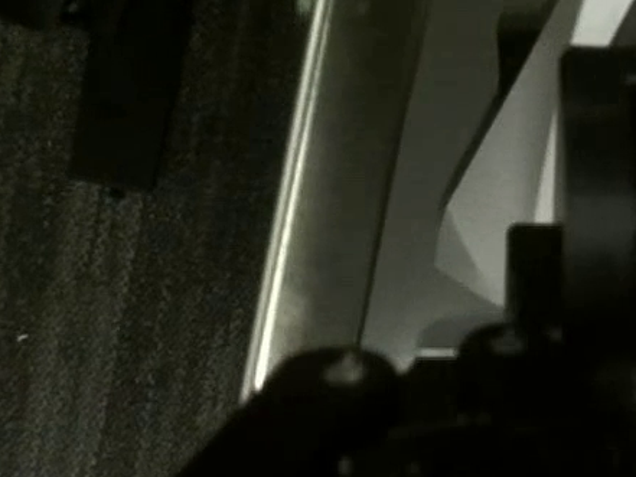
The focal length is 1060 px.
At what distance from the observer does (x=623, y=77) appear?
0.144 metres

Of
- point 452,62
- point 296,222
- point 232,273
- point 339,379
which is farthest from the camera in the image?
point 232,273

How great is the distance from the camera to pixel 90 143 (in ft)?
3.074

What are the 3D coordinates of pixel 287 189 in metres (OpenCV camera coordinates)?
(-0.004, -0.008, 0.173)

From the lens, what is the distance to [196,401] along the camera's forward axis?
1040 mm

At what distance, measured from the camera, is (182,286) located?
1.014m

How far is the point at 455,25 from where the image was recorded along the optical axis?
0.773ft

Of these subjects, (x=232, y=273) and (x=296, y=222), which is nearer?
(x=296, y=222)

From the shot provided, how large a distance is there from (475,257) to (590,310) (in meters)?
0.112

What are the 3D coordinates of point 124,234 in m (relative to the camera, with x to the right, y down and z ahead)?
(-0.170, -0.006, 1.005)

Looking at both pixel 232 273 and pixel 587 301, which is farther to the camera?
pixel 232 273

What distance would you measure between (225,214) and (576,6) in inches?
30.50

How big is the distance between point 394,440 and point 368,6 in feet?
0.246

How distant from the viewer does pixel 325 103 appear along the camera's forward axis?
168 mm

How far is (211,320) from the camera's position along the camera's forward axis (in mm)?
1020

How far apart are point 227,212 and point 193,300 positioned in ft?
0.291

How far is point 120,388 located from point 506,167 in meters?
0.845

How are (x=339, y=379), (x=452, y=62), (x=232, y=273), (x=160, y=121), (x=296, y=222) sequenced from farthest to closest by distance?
(x=232, y=273) > (x=160, y=121) > (x=452, y=62) > (x=296, y=222) > (x=339, y=379)

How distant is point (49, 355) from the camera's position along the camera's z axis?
40.93 inches

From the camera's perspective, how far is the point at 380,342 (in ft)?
0.828

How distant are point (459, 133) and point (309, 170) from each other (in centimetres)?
7.8

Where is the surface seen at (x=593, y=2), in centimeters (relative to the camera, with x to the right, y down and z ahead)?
(6.2, -5.4, 23.0)

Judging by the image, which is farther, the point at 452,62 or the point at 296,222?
the point at 452,62
